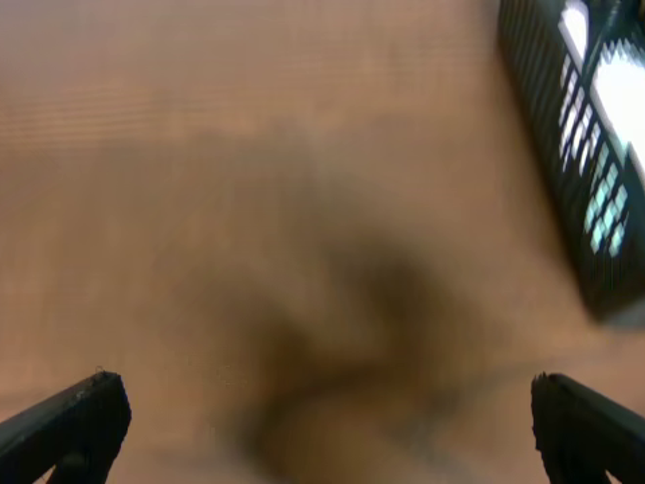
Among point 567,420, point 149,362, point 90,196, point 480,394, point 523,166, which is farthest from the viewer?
point 90,196

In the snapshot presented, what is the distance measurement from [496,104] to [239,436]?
0.916ft

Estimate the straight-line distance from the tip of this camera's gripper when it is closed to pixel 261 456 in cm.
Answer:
14.6

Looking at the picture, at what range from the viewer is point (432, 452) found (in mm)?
210

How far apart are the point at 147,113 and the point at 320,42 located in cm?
15.7

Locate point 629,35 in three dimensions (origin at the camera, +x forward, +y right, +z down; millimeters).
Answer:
(327, 233, -157)

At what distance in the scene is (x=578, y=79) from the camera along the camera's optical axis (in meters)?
0.23

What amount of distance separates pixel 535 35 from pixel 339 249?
187mm

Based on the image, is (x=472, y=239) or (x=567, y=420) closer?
(x=567, y=420)

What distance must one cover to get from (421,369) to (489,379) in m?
0.04

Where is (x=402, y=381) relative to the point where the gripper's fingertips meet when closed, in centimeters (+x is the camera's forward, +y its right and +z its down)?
(13.3, 4.2, 3.9)

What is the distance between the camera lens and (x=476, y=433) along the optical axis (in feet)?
0.70

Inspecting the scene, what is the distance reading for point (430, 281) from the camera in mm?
255

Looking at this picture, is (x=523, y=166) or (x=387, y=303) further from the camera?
(x=523, y=166)

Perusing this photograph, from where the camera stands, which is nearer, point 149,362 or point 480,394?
point 480,394

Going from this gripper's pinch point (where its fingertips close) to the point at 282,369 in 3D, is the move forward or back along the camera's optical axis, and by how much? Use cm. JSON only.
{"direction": "forward", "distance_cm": 14.3}

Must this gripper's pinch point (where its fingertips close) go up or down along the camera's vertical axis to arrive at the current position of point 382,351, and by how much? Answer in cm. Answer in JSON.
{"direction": "down", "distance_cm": 2.6}

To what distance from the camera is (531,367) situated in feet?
0.74

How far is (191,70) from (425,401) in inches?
12.53

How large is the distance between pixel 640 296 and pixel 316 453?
170 mm

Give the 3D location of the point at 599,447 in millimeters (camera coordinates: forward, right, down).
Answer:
(72, 46, 34)

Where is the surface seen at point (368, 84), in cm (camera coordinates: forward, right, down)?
(34.1, 3.6, -12.4)

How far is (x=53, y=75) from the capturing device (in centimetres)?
39.0

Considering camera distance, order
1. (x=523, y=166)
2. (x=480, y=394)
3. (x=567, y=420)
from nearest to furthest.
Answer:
1. (x=567, y=420)
2. (x=480, y=394)
3. (x=523, y=166)

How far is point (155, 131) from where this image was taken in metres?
0.34

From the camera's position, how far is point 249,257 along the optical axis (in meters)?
0.28

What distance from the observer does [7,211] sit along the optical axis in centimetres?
31.5
